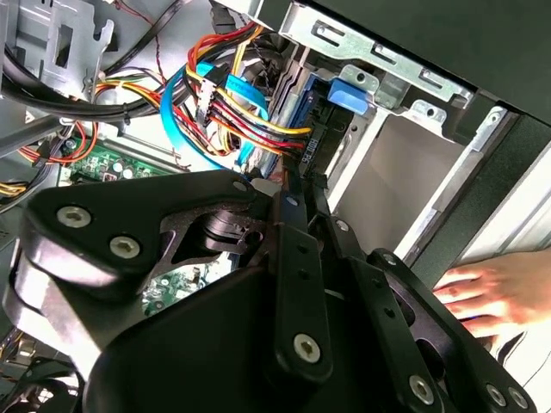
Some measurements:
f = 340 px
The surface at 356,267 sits 0.10 metres from the camera.
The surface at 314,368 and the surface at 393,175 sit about 0.21 metres from each other.
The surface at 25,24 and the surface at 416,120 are 0.29 metres apart.
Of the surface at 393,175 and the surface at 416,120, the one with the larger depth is the surface at 393,175.
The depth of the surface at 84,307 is 0.07 metres.
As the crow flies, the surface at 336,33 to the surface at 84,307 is 0.12 metres.
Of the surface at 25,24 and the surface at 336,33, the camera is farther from the surface at 25,24.
